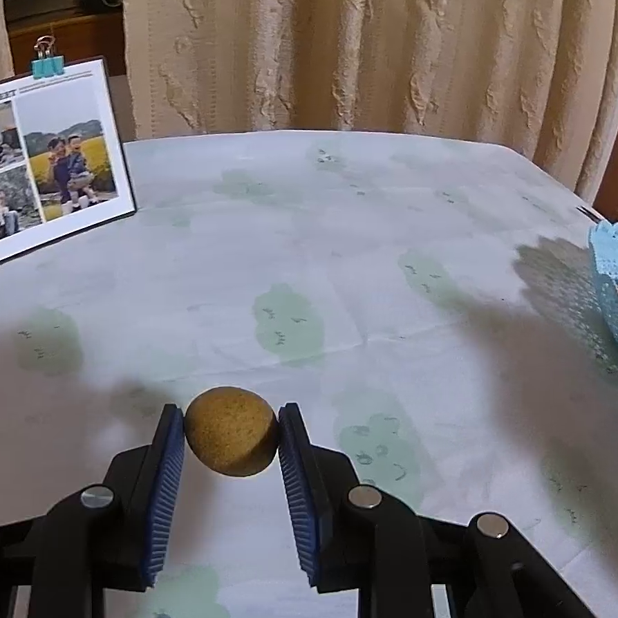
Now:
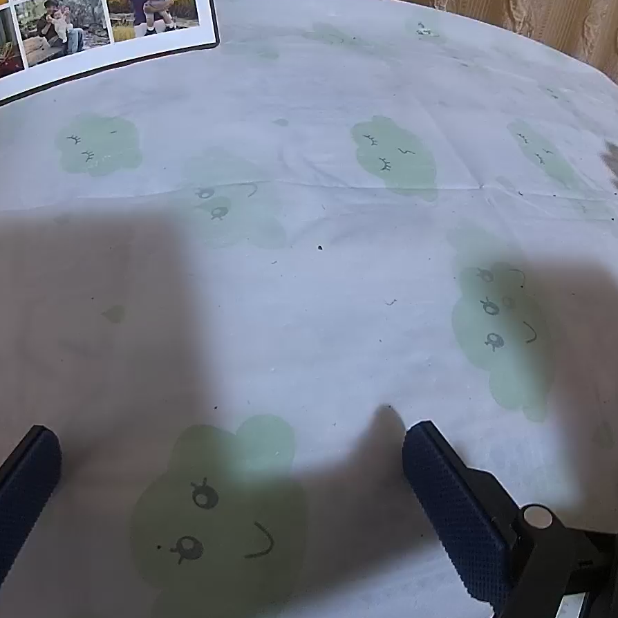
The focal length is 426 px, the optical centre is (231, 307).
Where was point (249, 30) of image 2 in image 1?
[165, 189]
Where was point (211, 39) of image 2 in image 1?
[130, 207]
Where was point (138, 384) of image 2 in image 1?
hidden
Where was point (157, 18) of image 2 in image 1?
[81, 194]
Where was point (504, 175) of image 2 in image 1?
[388, 321]
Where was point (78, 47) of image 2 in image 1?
[15, 229]
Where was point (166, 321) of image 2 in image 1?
hidden
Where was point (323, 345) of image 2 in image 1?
[233, 510]
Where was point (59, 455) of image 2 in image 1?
hidden
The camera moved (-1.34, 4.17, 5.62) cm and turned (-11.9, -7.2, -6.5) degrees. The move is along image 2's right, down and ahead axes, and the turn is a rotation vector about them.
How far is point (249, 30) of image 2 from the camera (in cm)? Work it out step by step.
Match in image 1: (165, 189)
Lens distortion: too large to triangulate
Depth: about 30.5 cm
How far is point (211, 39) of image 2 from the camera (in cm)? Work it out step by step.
Match in image 1: (130, 207)
Lens distortion: too large to triangulate
Depth: about 28.1 cm
